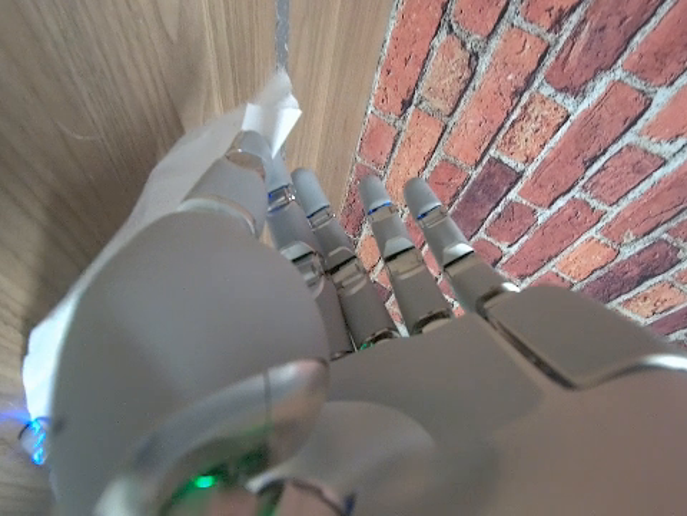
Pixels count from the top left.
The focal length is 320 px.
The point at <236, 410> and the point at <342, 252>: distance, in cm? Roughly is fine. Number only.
10
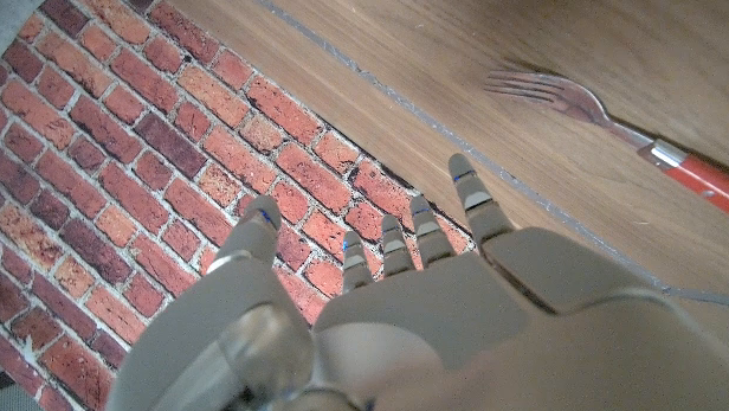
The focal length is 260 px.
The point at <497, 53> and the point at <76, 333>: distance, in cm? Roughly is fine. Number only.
89
